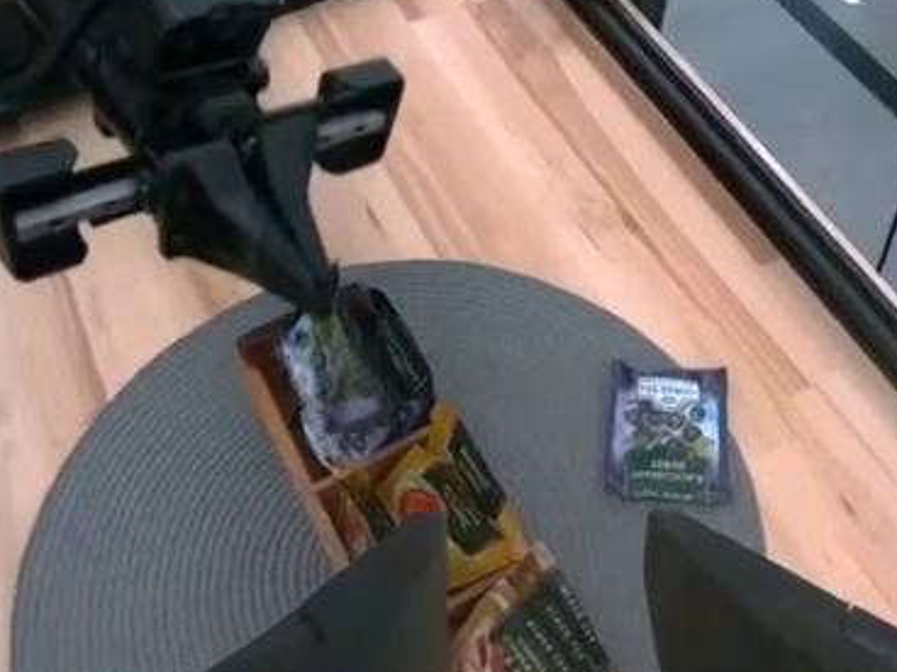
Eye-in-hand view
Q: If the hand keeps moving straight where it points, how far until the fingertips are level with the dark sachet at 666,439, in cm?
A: 28 centimetres.
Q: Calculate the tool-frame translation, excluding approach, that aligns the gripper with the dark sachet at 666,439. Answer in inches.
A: Right 3 inches / down 4 inches.
